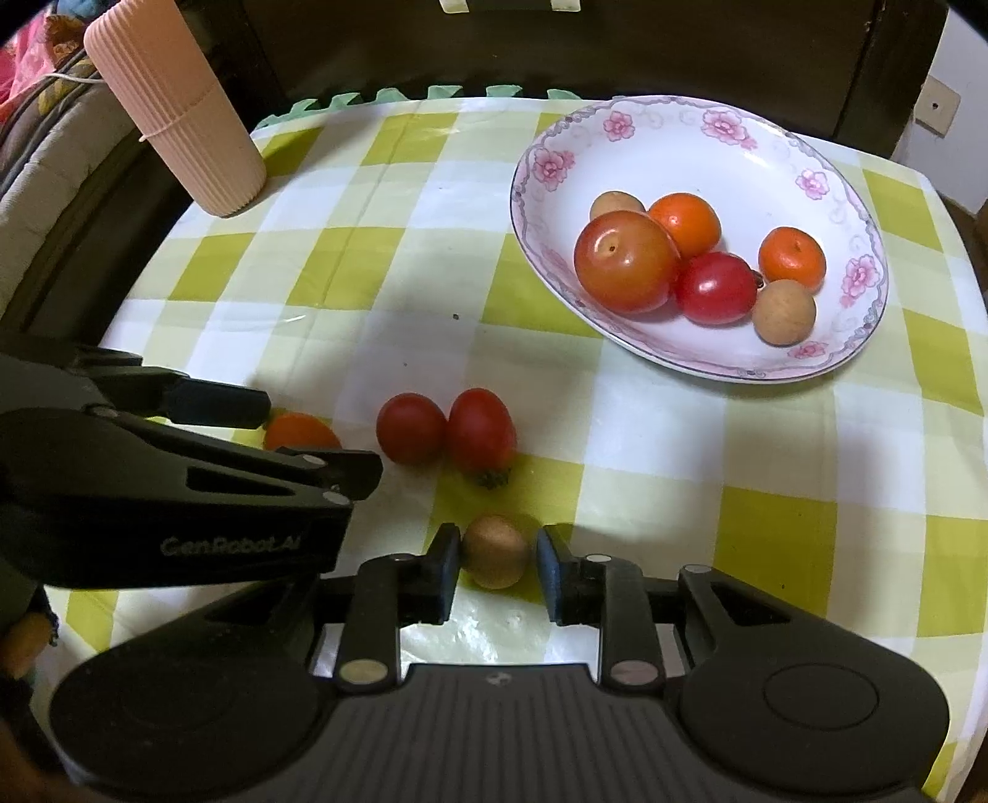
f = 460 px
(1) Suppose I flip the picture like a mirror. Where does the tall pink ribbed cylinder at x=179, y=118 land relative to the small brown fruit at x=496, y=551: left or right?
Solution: right
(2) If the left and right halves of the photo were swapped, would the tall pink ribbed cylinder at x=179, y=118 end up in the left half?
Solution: no
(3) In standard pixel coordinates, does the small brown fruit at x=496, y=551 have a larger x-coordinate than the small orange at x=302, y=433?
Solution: yes
